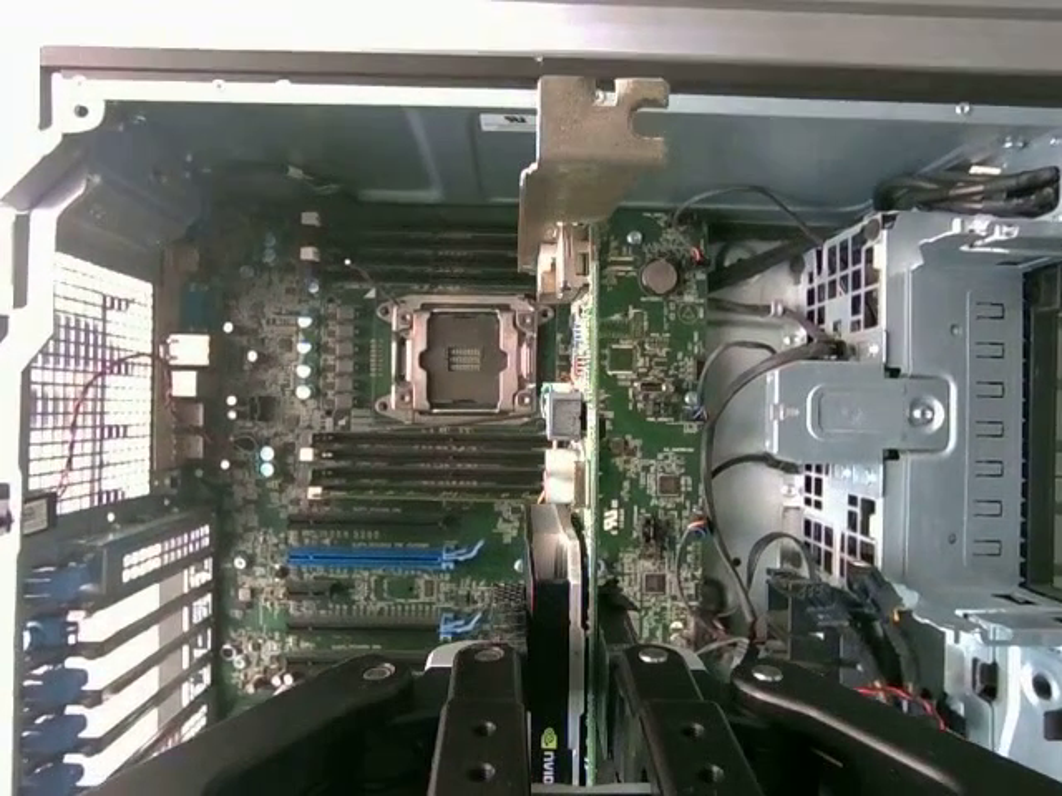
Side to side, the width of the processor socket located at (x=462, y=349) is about 0.083 m.
